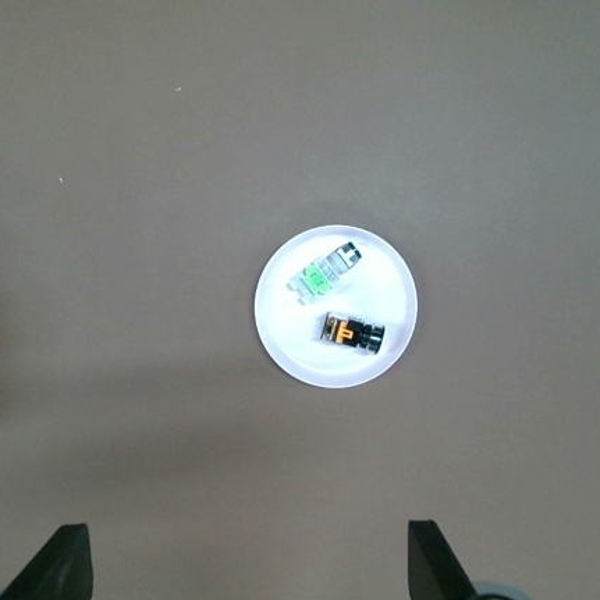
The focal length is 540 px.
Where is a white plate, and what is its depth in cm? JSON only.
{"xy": [375, 293], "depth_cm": 62.3}
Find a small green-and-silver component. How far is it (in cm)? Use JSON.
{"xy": [319, 277], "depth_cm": 59.3}
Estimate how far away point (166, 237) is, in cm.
61.4
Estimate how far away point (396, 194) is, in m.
0.611
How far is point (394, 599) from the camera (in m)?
0.668
